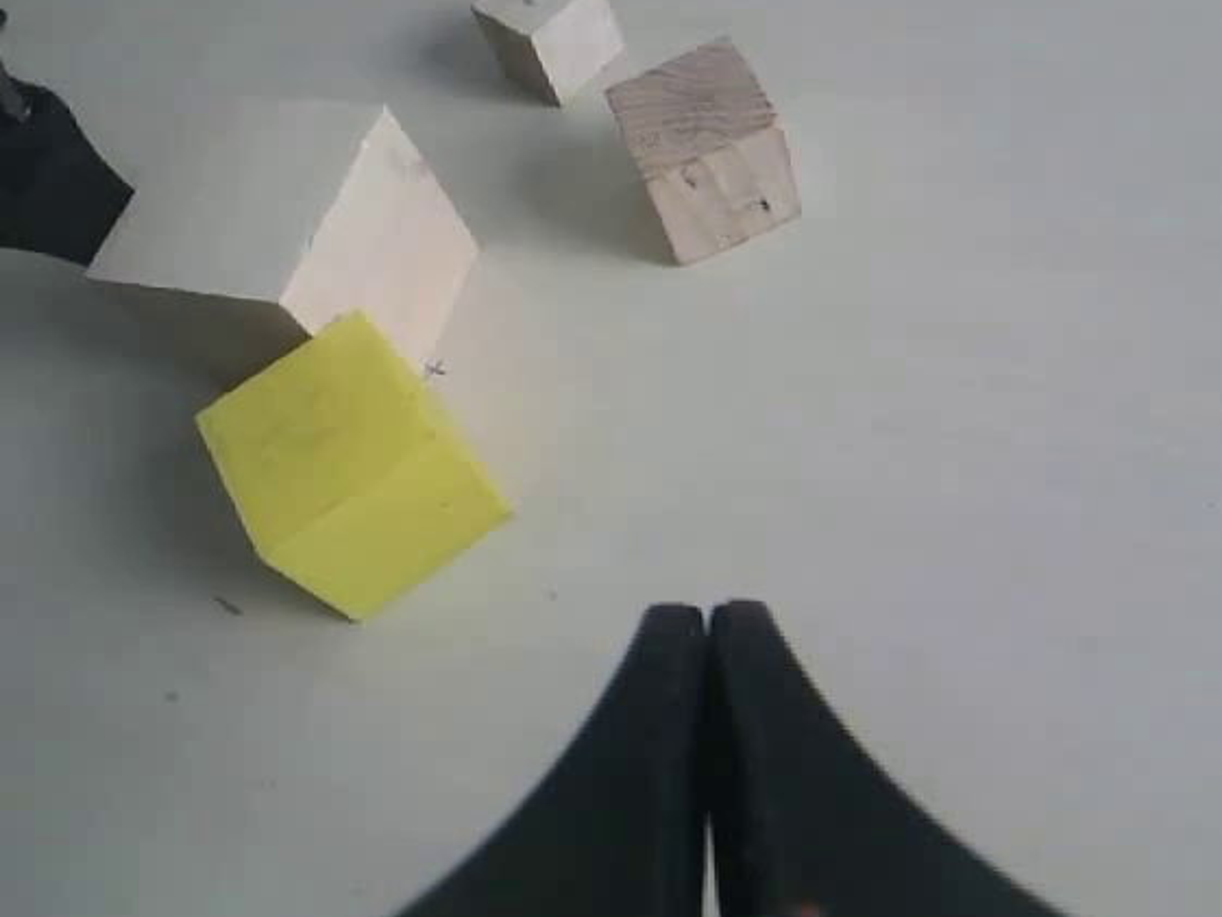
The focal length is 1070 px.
Tell me the width of the medium wooden cube @ (x=702, y=147) in the real world. Reply in plain English. Answer: Maybe 4.9 centimetres.
How long would a straight line from the large pale wooden cube @ (x=295, y=234) to the yellow cube @ (x=349, y=467) be? Reply in plain English. Answer: 7.7 centimetres
Which is the closer of the two, the tiny wooden cube @ (x=547, y=27) or the yellow cube @ (x=349, y=467)? Reply in plain English. Answer: The yellow cube, I think.
For this image, determine the depth of the large pale wooden cube @ (x=295, y=234). Reply in plain English. Answer: About 32.9 centimetres from the camera.
